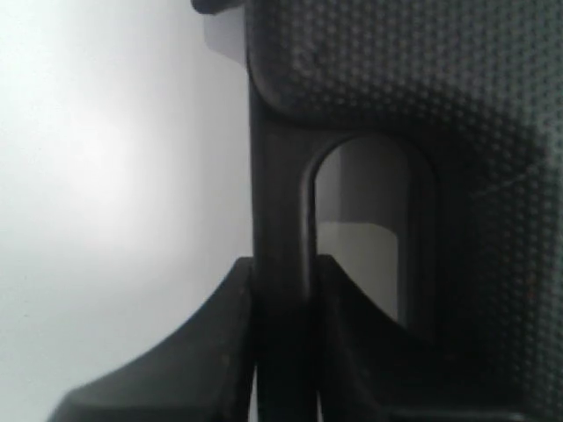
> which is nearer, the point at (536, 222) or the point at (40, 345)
the point at (536, 222)
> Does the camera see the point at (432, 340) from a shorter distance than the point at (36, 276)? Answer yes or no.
yes
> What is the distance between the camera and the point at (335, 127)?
77 mm
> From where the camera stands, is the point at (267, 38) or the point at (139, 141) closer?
the point at (267, 38)
